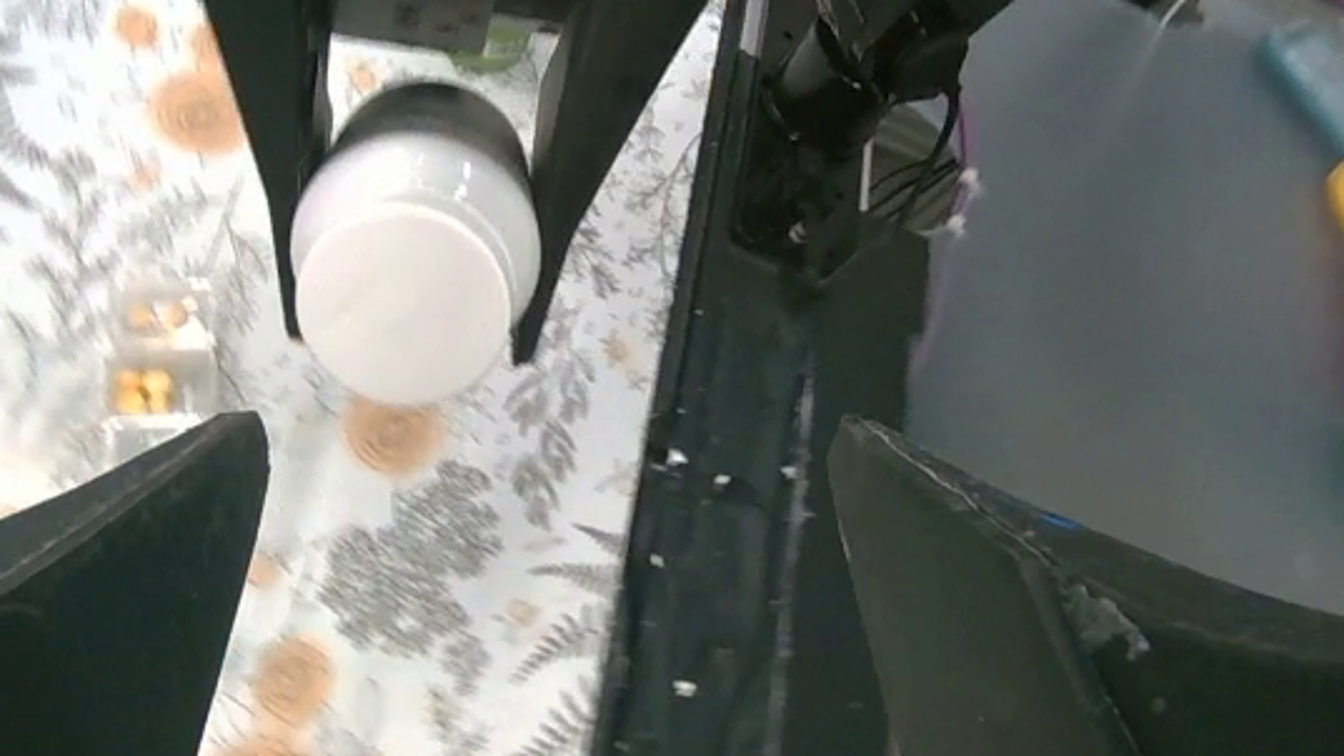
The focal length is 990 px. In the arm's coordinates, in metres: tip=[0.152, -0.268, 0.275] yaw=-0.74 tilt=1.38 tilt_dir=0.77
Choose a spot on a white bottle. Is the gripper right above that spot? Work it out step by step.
White bottle: at (414, 249)
Spot straight below the gripper: (348, 677)
Error right in the picture ≈ -0.022 m (as if seen from straight overhead; perspective puts the point's pixel right of the landing spot)
Error up in the picture ≈ 0.037 m
Picture right, in the arm's axes = (cos(yaw), sin(yaw)) = (cos(-0.74), sin(-0.74)) = (0.738, -0.674)
Picture up, in the arm's axes = (-sin(yaw), cos(yaw)) = (0.674, 0.738)
Move = error right * picture right + error up * picture up = -0.022 * (0.738, -0.674) + 0.037 * (0.674, 0.738) = (0.009, 0.042) m
Target = tip + move = (0.152, -0.268) + (0.009, 0.042) = (0.161, -0.226) m
Distance to move = sqrt(0.009^2 + 0.042^2) = 0.043 m
Lined up (within 0.02 m)? 0.043 >= 0.02, so no
